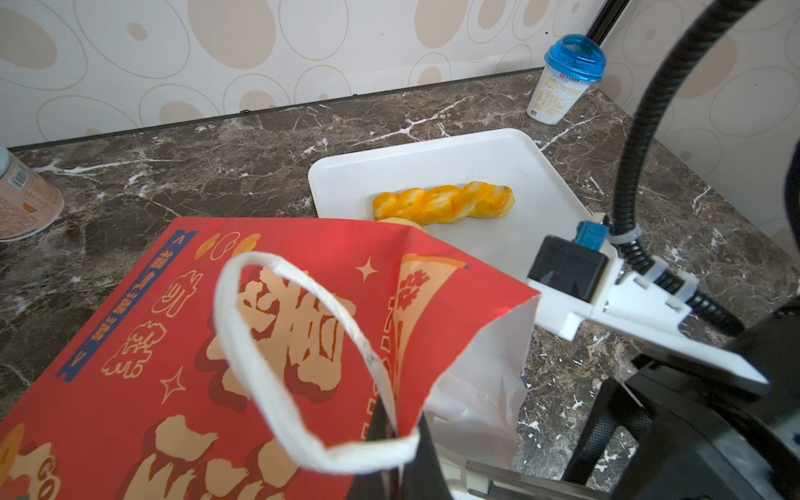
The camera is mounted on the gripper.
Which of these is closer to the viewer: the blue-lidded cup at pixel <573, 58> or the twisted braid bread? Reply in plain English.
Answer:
In the depth comparison of the blue-lidded cup at pixel <573, 58> and the twisted braid bread, the closer one is the twisted braid bread.
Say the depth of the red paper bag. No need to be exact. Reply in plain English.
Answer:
The depth of the red paper bag is 5 inches.
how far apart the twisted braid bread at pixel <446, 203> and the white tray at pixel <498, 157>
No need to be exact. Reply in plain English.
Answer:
Between the twisted braid bread at pixel <446, 203> and the white tray at pixel <498, 157>, the distance is 7 inches.
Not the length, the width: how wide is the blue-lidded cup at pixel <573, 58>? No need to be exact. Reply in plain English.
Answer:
From the image, the width of the blue-lidded cup at pixel <573, 58> is estimated at 3 inches.
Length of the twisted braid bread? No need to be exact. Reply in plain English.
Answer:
The longest side of the twisted braid bread is approximately 8 inches.
